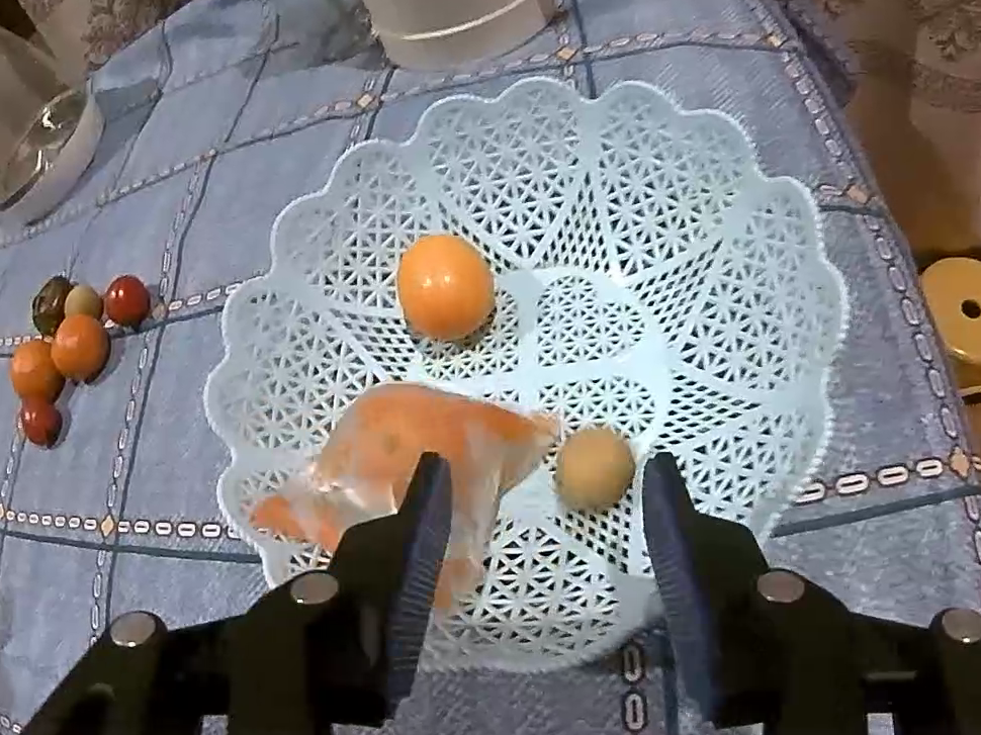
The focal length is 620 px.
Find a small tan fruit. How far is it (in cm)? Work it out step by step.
Pixel: (595, 465)
Edge pixels: (595, 427), (595, 513)
Apparent size = 513 - 427 = 86 px
True size ≈ 2.8 cm
Distance from the camera = focal length * true size / apparent size = 620 * 2.8 / 86 = 20.2 cm
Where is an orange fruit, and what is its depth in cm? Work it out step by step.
Pixel: (446, 286)
Edge pixels: (437, 234), (453, 341)
Apparent size = sqrt((453 - 437)^2 + (341 - 234)^2) = 108 px
True size ≈ 4.2 cm
Distance from the camera = focal length * true size / apparent size = 620 * 4.2 / 108 = 24.1 cm
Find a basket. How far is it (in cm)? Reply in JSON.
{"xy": [709, 218], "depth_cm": 22.5}
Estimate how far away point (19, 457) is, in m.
0.287
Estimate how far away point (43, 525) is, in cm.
25.6
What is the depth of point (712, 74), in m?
0.308
